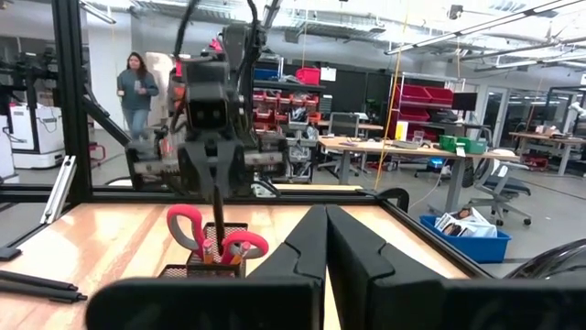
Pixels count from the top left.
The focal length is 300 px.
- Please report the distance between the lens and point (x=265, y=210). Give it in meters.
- ~0.697 m
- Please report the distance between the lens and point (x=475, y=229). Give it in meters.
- ~2.220 m
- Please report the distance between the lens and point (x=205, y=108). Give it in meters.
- ~0.336 m
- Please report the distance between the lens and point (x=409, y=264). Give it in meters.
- ~0.062 m
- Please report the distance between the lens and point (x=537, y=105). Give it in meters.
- ~4.723 m
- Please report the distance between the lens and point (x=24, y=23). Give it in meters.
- ~3.805 m
